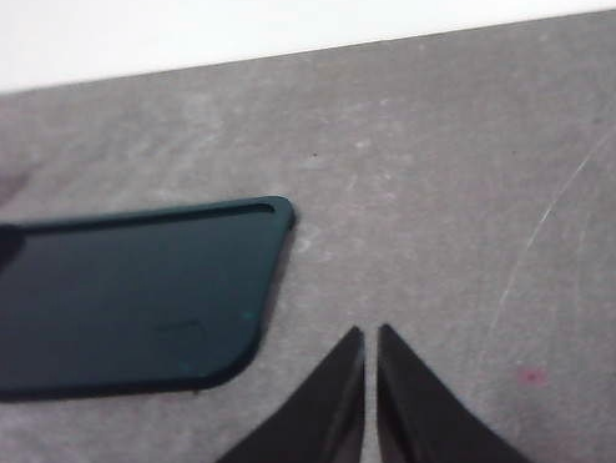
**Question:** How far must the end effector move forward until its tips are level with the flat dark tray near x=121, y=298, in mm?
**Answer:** The flat dark tray near x=121, y=298: 195mm.

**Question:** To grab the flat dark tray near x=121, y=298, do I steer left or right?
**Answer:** It's left for the flat dark tray near x=121, y=298.

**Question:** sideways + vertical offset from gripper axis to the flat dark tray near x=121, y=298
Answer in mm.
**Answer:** Move the gripper 149mm to the left and 102mm down.

